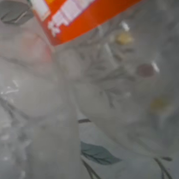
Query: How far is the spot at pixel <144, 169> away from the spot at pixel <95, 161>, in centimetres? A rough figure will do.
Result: Around 3 centimetres, point to point.
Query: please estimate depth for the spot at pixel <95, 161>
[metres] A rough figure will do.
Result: Around 0.13 metres.
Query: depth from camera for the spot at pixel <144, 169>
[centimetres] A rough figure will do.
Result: Maybe 15 centimetres.
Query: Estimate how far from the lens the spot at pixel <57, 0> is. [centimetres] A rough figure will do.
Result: Around 7 centimetres.
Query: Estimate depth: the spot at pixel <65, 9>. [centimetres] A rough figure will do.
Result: Around 7 centimetres.
